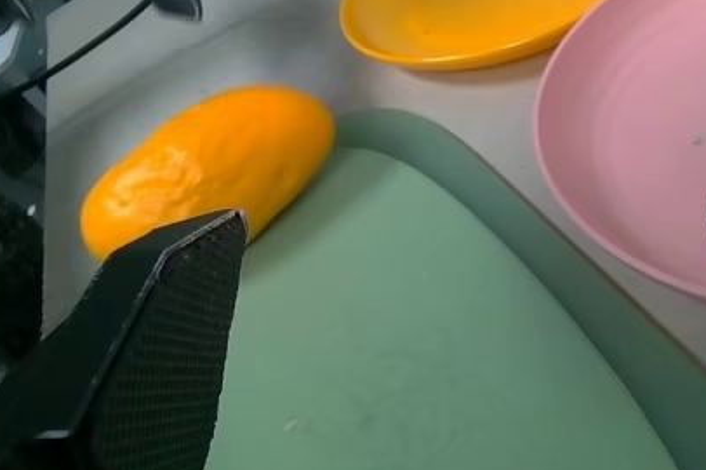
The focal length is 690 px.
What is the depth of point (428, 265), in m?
0.246
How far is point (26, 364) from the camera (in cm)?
6.2
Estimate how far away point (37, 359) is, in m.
0.062
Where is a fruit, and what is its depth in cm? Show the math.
Pixel: (246, 148)
Opposite edges: (93, 185), (329, 150)
Size in the image = sqrt((329 - 93)**2 + (185 - 150)**2) = 239 px
True size ~ 9.9 cm
Distance from the camera = focal length * true size / size in the image = 690 * 9.9 / 239 = 28.6 cm
